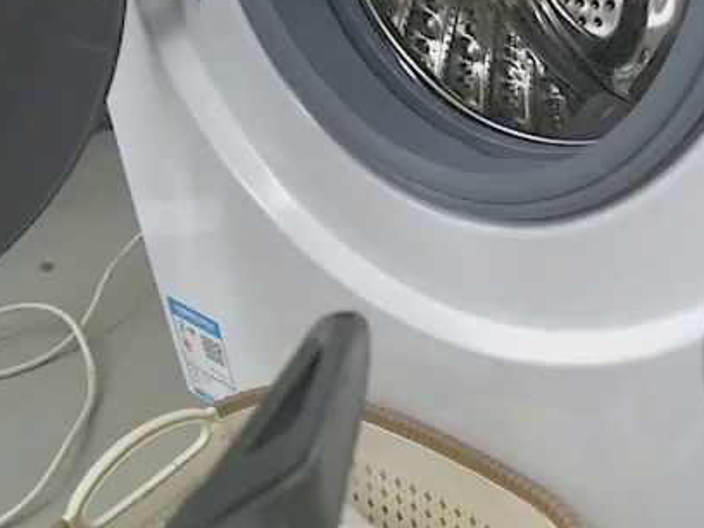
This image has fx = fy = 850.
distance camera point [187, 220]
In mm, please. Roughly is fine.

666

Which is nearer in depth, point [209, 161] or point [513, 375]?

point [513, 375]

Calculate the distance from point [397, 344] to point [187, 220]. In mm, please. Roughly is fine.

209

Could you work out the distance between point [268, 333] and point [226, 251], in mm? Roughly is fine.

69

please estimate depth for point [268, 333]
In mm, please. Roughly is fine.

661

What's the camera's distance to point [402, 88], in mm? Roughly is fine.

547

Tell me the distance between point [402, 88] and point [513, 375]. In mm, please. Roughly is fine.

197

